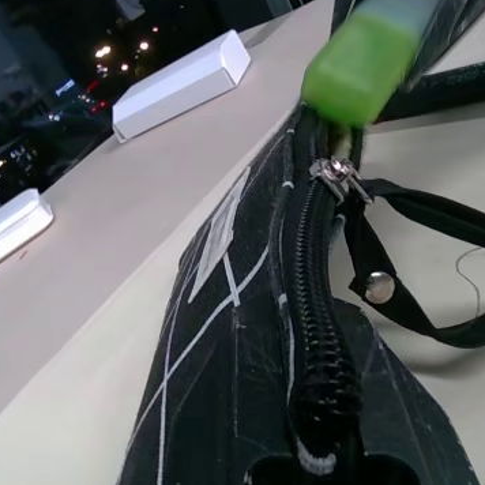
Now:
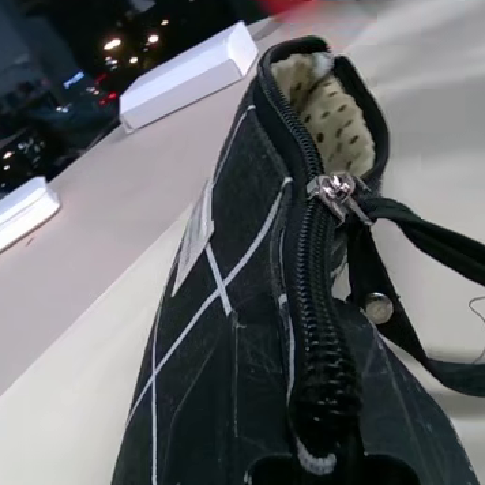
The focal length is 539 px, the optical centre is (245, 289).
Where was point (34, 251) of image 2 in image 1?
[28, 264]
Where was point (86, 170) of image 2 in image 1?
[79, 181]
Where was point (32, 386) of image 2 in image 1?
[28, 405]
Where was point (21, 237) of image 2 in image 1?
[14, 250]
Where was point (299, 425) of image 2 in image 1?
on the gripper
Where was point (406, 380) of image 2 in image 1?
on the gripper
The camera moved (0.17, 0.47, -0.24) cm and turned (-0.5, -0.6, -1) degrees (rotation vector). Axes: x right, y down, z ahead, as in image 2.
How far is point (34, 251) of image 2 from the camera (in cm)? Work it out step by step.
Match in image 1: (28, 264)
Lens distortion: small
Without the rotation = (28, 264) rotated by (0.5, 0.6, 1) degrees = (35, 256)
Parallax in y = 256 - 251 = 5 px, too small to triangulate
Depth ≈ 48.4 cm
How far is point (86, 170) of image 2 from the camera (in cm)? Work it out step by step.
Match in image 1: (79, 181)
Lens distortion: small
Without the rotation = (79, 181) rotated by (0.5, 0.6, 1) degrees = (87, 174)
Parallax in y = 174 - 170 = 4 px, too small to triangulate
Depth ≈ 63.7 cm
